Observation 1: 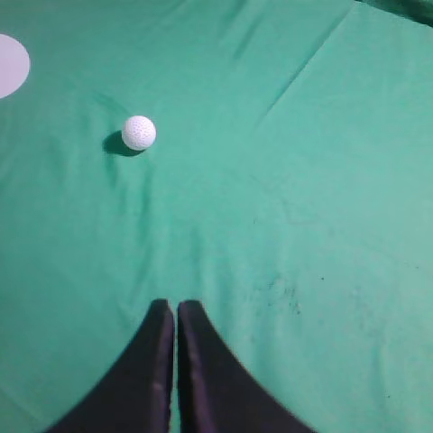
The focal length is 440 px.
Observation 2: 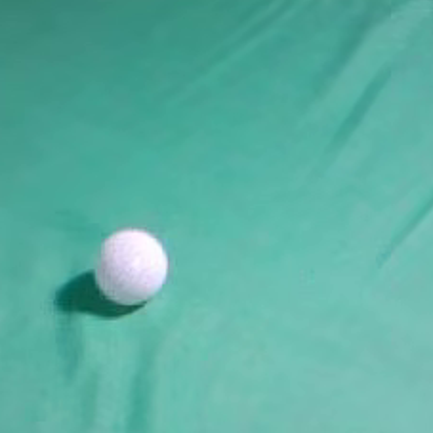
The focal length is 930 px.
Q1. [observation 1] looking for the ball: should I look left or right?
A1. left

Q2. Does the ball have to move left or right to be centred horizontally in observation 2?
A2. right

